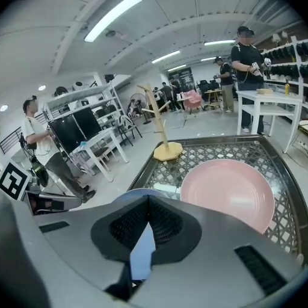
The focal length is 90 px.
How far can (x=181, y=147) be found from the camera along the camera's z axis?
45.2cm

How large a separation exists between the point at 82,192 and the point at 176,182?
5.194ft

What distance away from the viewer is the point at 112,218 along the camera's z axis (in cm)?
6.4

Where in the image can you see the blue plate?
(142, 253)

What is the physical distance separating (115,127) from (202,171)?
8.599 feet

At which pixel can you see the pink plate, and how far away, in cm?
(228, 191), 20.8 cm

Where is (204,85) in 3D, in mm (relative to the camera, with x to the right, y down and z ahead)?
(1935, -2581, 2723)

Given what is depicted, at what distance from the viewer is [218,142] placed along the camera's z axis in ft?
1.35

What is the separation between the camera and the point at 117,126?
2.20m

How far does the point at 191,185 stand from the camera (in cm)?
25.5

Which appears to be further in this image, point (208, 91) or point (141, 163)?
point (208, 91)

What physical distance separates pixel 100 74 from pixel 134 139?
2664mm

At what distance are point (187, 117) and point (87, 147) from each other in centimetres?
299.0

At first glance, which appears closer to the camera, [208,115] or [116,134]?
[208,115]

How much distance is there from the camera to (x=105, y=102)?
2221 millimetres

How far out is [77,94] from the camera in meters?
1.52

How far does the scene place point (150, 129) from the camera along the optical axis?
310.5cm

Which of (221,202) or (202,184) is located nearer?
(221,202)

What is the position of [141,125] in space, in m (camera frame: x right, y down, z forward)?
(-0.587, -1.308, 4.012)
